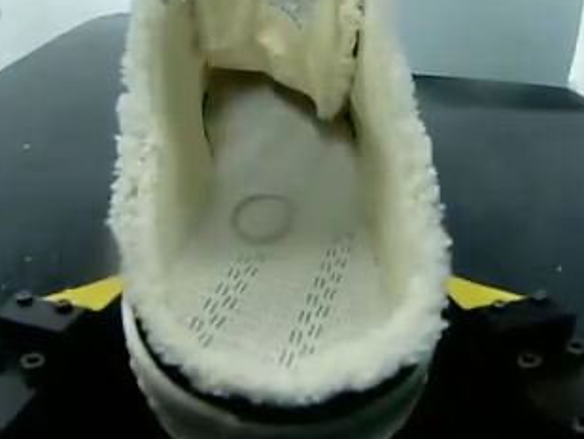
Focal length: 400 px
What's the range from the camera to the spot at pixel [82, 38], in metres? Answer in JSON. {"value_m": 0.430}
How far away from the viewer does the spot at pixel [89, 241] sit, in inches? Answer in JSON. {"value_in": 5.4}
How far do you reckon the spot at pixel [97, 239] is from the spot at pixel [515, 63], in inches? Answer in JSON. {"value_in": 17.2}
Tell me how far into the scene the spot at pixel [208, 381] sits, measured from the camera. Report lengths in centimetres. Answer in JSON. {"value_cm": 6.2}
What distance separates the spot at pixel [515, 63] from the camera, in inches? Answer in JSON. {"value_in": 14.6}
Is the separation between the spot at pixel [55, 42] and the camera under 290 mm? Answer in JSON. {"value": false}
